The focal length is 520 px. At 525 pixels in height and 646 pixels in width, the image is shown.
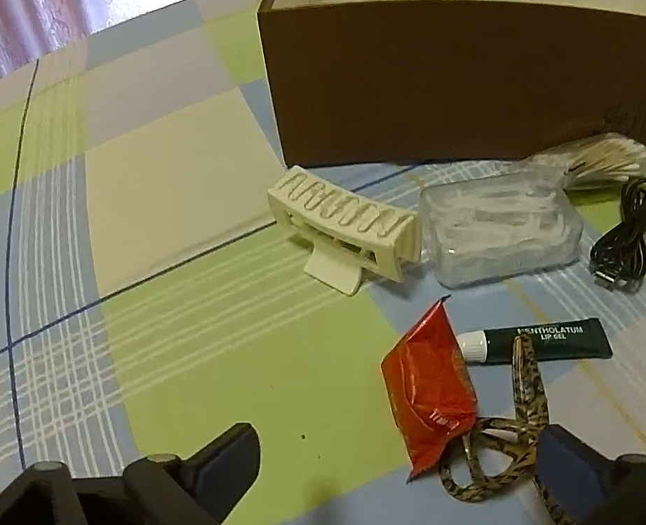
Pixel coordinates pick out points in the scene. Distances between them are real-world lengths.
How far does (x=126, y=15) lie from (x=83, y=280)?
1.322 meters

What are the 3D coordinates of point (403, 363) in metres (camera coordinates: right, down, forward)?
(0.034, 0.043, 0.216)

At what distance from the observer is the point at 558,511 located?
0.191 metres

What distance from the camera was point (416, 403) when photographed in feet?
0.670

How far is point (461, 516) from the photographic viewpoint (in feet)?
0.659

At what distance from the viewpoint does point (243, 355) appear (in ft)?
0.884

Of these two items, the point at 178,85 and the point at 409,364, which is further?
the point at 178,85

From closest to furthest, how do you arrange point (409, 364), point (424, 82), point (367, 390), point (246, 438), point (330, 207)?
1. point (246, 438)
2. point (409, 364)
3. point (367, 390)
4. point (330, 207)
5. point (424, 82)

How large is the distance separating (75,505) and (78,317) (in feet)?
0.816

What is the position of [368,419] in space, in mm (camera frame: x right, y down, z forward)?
(20, 73, 237)

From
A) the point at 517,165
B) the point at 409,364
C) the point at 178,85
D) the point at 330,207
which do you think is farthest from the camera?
the point at 178,85

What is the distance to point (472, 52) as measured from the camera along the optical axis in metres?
0.281

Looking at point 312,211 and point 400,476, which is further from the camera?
point 312,211

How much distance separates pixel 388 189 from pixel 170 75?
27.6 centimetres

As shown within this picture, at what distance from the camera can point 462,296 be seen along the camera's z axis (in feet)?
0.906

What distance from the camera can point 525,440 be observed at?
0.208 meters

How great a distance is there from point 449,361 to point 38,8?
1454 mm

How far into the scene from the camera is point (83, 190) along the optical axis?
0.379 metres

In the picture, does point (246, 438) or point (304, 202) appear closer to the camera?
point (246, 438)

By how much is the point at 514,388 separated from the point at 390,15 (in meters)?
0.208

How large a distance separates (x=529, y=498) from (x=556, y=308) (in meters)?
0.108

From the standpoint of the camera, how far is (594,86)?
0.288 m

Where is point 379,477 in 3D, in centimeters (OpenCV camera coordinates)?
(2.4, 9.5, 21.8)
